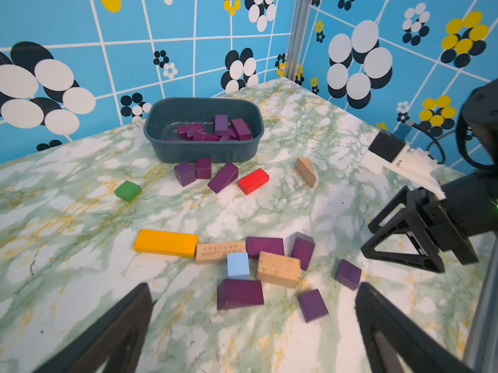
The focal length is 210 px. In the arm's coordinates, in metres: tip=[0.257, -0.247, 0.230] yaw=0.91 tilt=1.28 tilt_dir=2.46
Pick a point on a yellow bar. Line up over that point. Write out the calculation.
Yellow bar: at (166, 242)
Spot straight below the gripper: (232, 364)
Gap right in the image ≈ -0.109 m
Gap up in the image ≈ 0.131 m
Image right, in the arm's axes = (cos(yaw), sin(yaw)) = (cos(0.91), sin(0.91)) = (0.614, 0.790)
Image up, in the arm's axes = (-sin(yaw), cos(yaw)) = (-0.790, 0.614)
Move = gap right × image right + gap up × image up = -0.109 × (0.614, 0.790) + 0.131 × (-0.790, 0.614) = (-0.170, -0.006) m
Goal = tip + move = (0.257, -0.247) + (-0.170, -0.006) = (0.087, -0.253) m
Distance to move = √((-0.170)² + (-0.006)²) = 0.170 m
Lined up to begin with (within 0.02 m)? 0.170 ≥ 0.02, so no
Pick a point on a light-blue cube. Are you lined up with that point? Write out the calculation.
Light-blue cube: at (238, 264)
Spot straight below the gripper: (232, 364)
Gap right in the image ≈ 0.003 m
Gap up in the image ≈ 0.097 m
Image right, in the arm's axes = (cos(yaw), sin(yaw)) = (cos(0.91), sin(0.91)) = (0.614, 0.790)
Image up, in the arm's axes = (-sin(yaw), cos(yaw)) = (-0.790, 0.614)
Move = gap right × image right + gap up × image up = 0.003 × (0.614, 0.790) + 0.097 × (-0.790, 0.614) = (-0.075, 0.062) m
Goal = tip + move = (0.257, -0.247) + (-0.075, 0.062) = (0.182, -0.185) m
Distance to move = √((-0.075)² + 0.062²) = 0.097 m
Lined up (within 0.02 m)? 0.097 ≥ 0.02, so no
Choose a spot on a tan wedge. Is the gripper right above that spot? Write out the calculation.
Tan wedge: at (305, 171)
Spot straight below the gripper: (232, 364)
Gap right in the image ≈ 0.137 m
Gap up in the image ≈ 0.291 m
Image right, in the arm's axes = (cos(yaw), sin(yaw)) = (cos(0.91), sin(0.91)) = (0.614, 0.790)
Image up, in the arm's axes = (-sin(yaw), cos(yaw)) = (-0.790, 0.614)
Move = gap right × image right + gap up × image up = 0.137 × (0.614, 0.790) + 0.291 × (-0.790, 0.614) = (-0.146, 0.287) m
Goal = tip + move = (0.257, -0.247) + (-0.146, 0.287) = (0.111, 0.040) m
Distance to move = √((-0.146)² + 0.287²) = 0.322 m
Lined up (within 0.02 m)? 0.322 ≥ 0.02, so no
